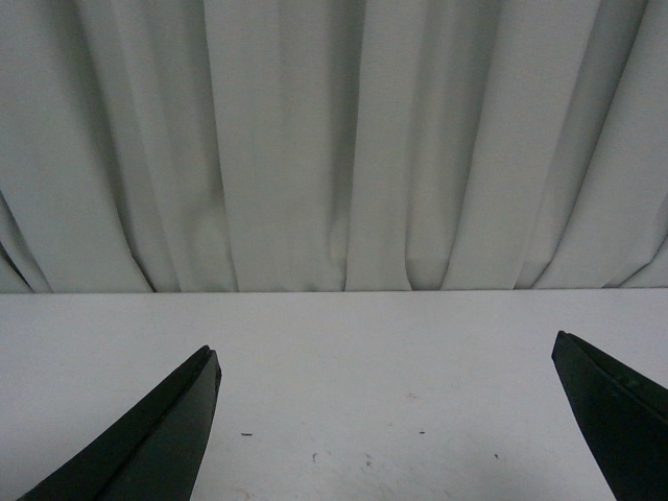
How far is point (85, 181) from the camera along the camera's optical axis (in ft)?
1.476

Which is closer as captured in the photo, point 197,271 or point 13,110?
point 13,110

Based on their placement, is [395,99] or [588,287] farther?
[588,287]

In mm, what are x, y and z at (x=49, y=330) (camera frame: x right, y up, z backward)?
(-347, -91, -501)

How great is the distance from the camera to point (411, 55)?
1.218ft

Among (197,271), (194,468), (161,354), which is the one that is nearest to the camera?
(194,468)

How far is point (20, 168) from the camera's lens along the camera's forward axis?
44.1cm

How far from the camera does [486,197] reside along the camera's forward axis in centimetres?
45.8

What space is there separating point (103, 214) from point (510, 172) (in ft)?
1.498

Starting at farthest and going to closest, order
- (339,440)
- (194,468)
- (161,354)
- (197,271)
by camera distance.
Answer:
(197,271) → (161,354) → (339,440) → (194,468)

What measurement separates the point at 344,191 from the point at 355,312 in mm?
154

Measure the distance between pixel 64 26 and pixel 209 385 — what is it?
432mm

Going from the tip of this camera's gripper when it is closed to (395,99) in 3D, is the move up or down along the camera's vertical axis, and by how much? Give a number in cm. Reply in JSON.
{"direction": "up", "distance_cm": 17.1}

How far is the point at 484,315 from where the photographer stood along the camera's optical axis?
20.43 inches

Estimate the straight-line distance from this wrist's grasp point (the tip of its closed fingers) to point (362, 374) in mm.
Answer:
354

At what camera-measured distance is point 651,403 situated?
0.228 feet

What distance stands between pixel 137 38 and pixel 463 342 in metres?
0.452

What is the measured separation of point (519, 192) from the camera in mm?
453

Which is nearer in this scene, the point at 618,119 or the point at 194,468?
the point at 194,468

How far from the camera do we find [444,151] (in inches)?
17.66

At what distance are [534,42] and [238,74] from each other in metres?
0.268

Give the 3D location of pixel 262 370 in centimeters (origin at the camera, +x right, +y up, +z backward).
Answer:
(-7.7, -12.2, -44.4)

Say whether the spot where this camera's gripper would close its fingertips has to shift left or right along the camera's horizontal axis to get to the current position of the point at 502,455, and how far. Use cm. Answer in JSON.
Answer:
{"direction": "right", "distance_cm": 13.7}

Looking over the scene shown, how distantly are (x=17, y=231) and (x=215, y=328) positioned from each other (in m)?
0.274

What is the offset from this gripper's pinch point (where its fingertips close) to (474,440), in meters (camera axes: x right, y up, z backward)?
(0.117, -0.143, -0.268)

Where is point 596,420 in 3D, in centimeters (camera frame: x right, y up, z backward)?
(5.2, -3.3, -8.2)

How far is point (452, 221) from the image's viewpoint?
49.9 cm
